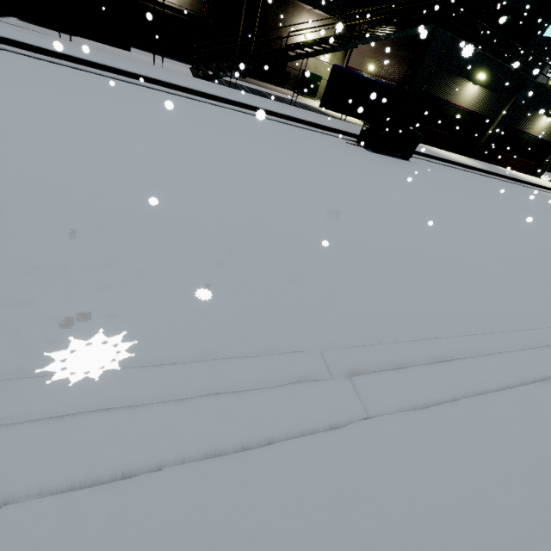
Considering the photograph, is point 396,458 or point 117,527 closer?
point 117,527

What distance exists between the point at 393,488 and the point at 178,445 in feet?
4.50

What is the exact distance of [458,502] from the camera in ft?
5.94

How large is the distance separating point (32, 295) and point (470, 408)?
3934mm

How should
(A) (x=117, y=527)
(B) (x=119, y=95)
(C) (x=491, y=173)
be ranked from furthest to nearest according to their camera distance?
(C) (x=491, y=173)
(B) (x=119, y=95)
(A) (x=117, y=527)

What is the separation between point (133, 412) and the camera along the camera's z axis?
5.40 ft

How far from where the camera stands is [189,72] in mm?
13664

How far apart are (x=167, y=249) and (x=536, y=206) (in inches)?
693

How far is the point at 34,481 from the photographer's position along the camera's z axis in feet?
4.30

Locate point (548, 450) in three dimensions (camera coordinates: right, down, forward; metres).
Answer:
(2.29, 1.47, 2.31)

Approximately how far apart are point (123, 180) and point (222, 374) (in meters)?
3.57

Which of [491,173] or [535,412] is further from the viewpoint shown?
[491,173]

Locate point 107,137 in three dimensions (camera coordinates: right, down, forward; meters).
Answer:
(-3.22, -2.64, 5.27)

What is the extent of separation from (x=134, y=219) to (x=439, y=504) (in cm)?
404

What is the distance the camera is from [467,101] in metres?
17.0

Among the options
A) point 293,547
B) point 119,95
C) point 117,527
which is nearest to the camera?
point 117,527

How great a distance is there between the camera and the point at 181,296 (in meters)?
2.81

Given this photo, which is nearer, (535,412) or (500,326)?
(535,412)

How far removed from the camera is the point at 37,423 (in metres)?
1.47

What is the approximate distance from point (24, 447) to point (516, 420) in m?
3.62

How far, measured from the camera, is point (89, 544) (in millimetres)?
1227

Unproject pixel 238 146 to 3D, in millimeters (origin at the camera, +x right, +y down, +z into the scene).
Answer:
(-973, -3343, 7156)

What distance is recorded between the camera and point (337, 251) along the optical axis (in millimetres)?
4426
